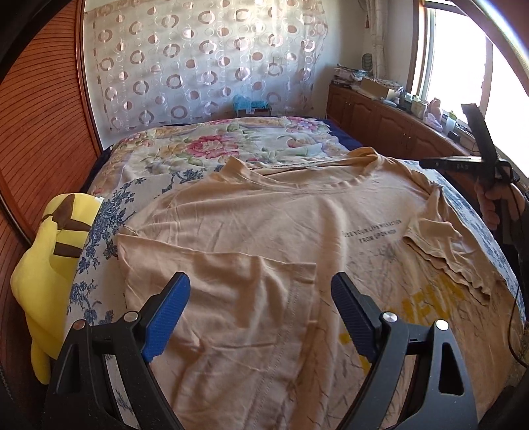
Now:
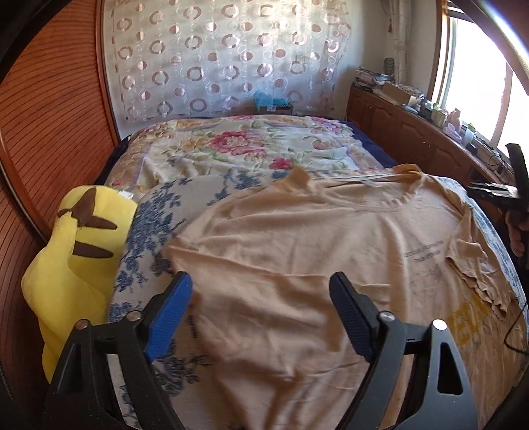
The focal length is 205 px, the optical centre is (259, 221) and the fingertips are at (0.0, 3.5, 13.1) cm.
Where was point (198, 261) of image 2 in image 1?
[137, 244]
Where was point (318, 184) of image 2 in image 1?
[255, 172]
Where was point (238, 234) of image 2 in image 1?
[173, 220]
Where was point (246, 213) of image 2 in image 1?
[182, 202]
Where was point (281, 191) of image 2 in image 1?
[215, 180]
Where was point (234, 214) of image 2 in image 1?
[172, 204]
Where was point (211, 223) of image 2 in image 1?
[152, 213]
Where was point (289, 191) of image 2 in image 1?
[222, 180]
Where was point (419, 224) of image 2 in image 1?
[371, 204]
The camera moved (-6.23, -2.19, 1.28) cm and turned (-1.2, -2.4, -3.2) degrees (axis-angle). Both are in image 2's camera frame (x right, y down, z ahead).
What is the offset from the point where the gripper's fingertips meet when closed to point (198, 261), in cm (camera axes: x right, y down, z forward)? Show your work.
Same point in image 1: (137, 244)
Lens distortion: too large to triangulate
Depth by eye ≈ 16.4 cm
Right of the camera ≈ -5.1 cm
Down from the camera ≈ 3.3 cm
Offset = (right, down, depth) - fingertips = (-5.1, 3.3, 16.4) - (0.0, 3.5, 13.1) = (-5.1, -0.2, 3.3) cm
Is that point where the fingertips would close? no
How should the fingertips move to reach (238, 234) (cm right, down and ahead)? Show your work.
Same point in image 1: (173, 220)
Lens distortion: too large to triangulate
Depth by eye ≈ 19.3 cm
Right of the camera = (x - centre x) × depth / focal length = (238 - 259) × 19.3 / 205 = -2.0 cm
Down from the camera = (y - centre y) × depth / focal length = (234 - 221) × 19.3 / 205 = 1.2 cm
Offset = (right, down, depth) - fingertips = (-2.0, 1.2, 19.3) - (0.0, 3.5, 13.1) = (-2.0, -2.3, 6.2) cm
Is that point where the fingertips would close? no
